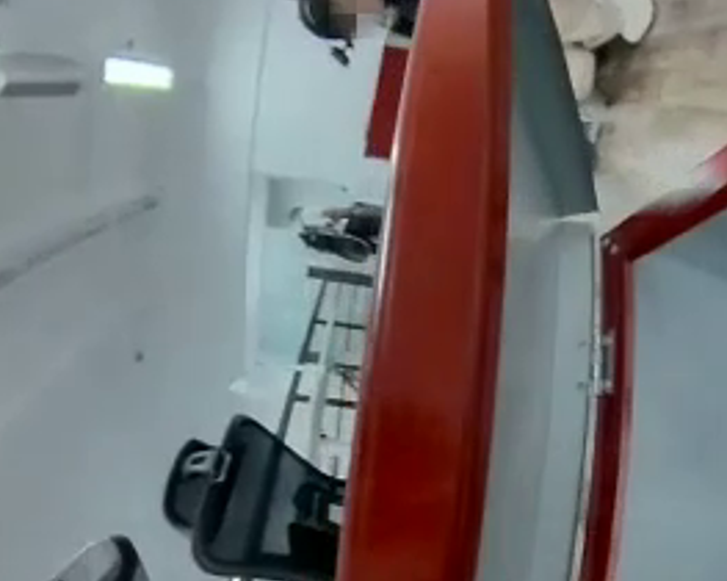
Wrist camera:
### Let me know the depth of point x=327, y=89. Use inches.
Around 198.2 inches.

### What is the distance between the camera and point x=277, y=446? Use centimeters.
Around 124.0 centimeters.

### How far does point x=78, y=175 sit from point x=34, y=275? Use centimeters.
Around 108.7 centimeters.

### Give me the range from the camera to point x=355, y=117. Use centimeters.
Around 511.4 centimeters.

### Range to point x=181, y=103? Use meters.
Around 5.137 meters.

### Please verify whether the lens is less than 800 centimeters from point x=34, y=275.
Yes.

